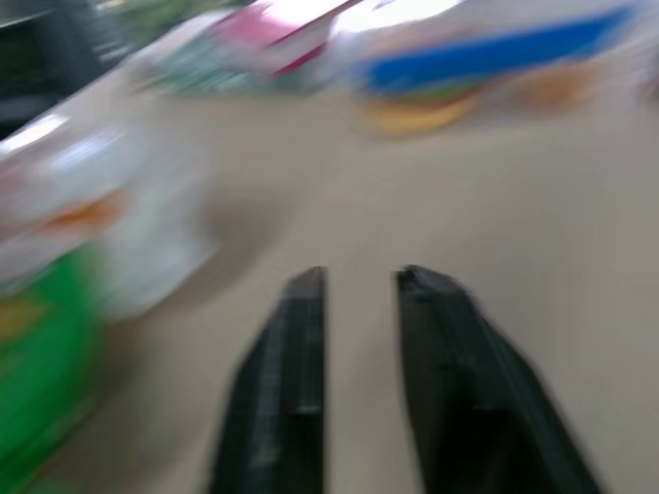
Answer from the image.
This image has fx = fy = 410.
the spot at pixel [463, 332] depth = 6.7 cm.
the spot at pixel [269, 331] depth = 7.1 cm.
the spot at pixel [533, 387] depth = 6.4 cm.
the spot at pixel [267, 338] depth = 7.0 cm.
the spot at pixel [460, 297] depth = 7.4 cm.
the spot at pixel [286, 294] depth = 7.8 cm.
